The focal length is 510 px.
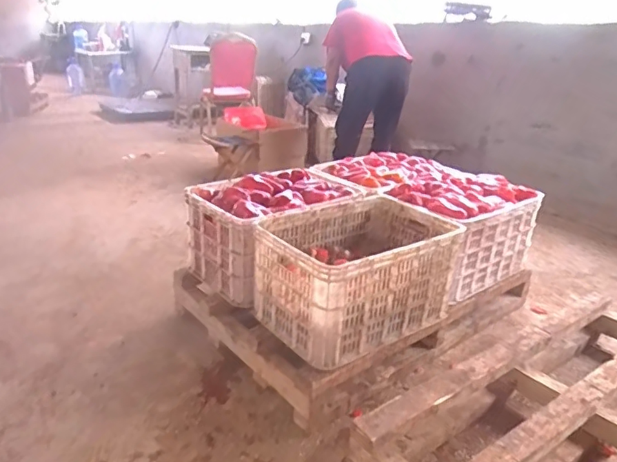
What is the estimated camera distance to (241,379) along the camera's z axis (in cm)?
147.5

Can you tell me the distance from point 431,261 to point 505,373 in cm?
36.3

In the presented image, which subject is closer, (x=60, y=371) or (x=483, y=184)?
(x=60, y=371)

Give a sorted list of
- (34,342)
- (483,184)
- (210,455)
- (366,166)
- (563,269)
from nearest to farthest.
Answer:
1. (210,455)
2. (34,342)
3. (483,184)
4. (366,166)
5. (563,269)

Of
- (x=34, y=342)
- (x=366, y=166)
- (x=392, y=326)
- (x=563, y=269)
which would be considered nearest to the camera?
(x=392, y=326)

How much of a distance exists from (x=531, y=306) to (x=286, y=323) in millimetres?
1181

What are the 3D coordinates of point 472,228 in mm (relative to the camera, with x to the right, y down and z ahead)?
(501, -9, 1548)

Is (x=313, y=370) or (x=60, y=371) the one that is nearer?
(x=313, y=370)

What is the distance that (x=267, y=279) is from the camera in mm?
1390

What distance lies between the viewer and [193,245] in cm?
167.8

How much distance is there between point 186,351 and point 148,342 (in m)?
0.154

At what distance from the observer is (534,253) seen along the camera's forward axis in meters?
2.551

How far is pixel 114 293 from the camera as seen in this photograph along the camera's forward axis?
6.334 feet

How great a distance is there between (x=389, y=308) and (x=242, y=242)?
457 millimetres

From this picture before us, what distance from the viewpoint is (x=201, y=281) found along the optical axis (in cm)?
170.9

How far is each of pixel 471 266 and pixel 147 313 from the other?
1126 millimetres

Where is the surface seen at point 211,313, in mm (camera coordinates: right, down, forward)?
(-305, 258, 1588)

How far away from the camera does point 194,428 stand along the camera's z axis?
1.298 metres

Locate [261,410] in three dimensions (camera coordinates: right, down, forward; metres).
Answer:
(-0.129, 0.489, 1.379)

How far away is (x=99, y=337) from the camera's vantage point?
1.678m

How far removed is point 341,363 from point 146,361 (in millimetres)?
620

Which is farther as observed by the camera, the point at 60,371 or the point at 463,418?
the point at 60,371

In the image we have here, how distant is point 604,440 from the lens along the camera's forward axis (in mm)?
1215
